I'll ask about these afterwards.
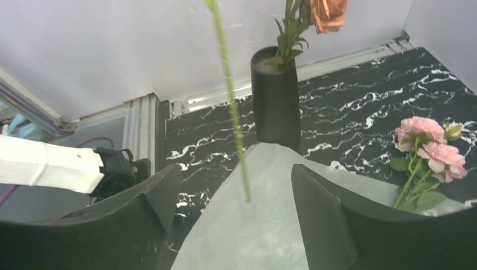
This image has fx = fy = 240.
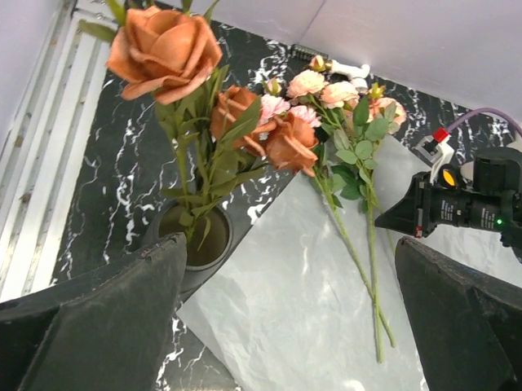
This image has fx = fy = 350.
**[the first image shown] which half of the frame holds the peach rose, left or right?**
Right.

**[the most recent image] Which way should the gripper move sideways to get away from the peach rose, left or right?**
Right.

